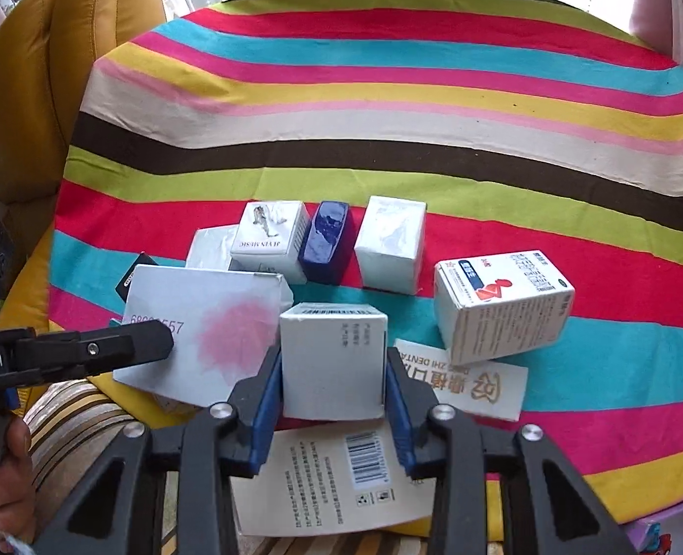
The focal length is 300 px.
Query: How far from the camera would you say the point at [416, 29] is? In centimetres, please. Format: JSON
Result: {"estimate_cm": 32.4}
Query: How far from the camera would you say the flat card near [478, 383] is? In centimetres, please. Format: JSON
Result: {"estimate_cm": 14.0}
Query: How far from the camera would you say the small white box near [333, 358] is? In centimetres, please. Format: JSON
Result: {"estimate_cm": 10.3}
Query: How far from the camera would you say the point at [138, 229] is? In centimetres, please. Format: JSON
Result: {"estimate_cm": 26.9}
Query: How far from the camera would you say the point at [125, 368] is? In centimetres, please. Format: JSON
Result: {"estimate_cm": 11.8}
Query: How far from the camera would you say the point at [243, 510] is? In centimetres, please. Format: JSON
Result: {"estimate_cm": 9.7}
